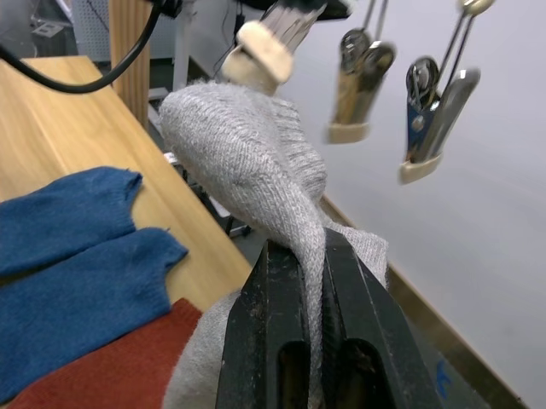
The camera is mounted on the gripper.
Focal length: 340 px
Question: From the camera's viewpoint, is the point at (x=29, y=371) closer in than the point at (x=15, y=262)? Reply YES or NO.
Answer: YES

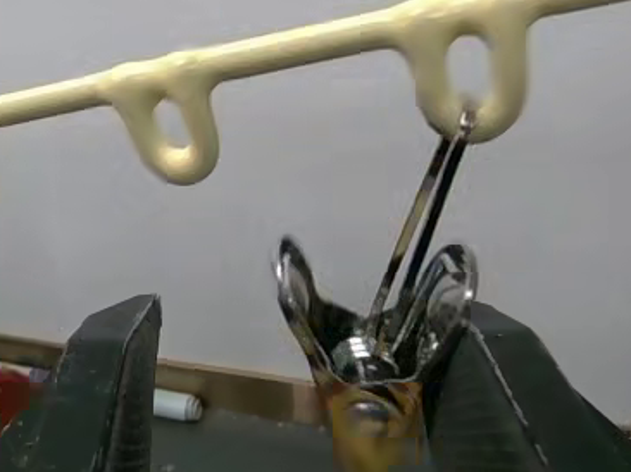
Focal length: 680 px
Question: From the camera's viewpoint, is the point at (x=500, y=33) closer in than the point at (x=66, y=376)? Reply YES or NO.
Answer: NO

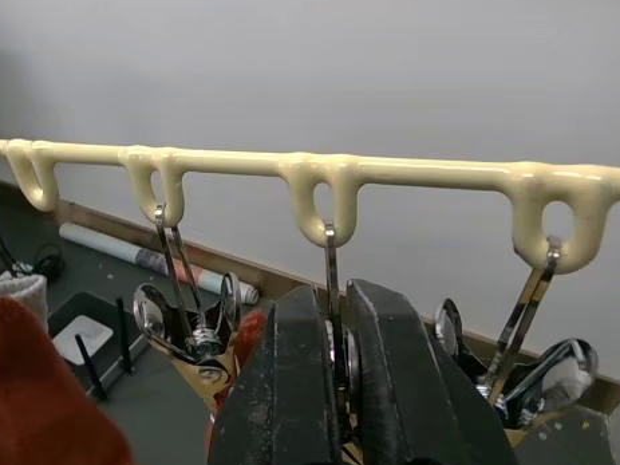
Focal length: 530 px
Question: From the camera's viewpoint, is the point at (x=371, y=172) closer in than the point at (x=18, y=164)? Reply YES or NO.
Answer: YES

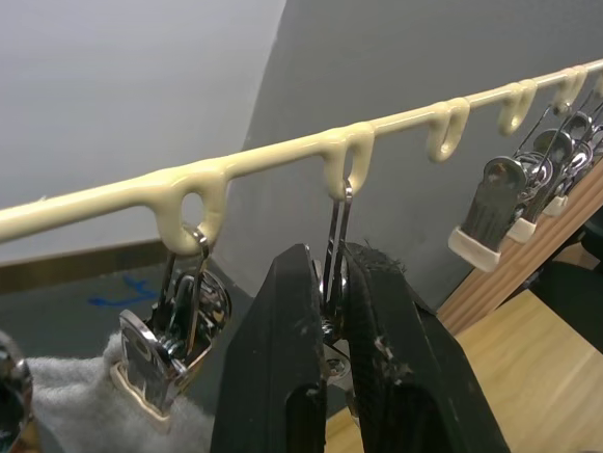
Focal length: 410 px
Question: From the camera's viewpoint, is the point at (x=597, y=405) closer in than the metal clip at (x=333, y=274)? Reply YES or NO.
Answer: NO

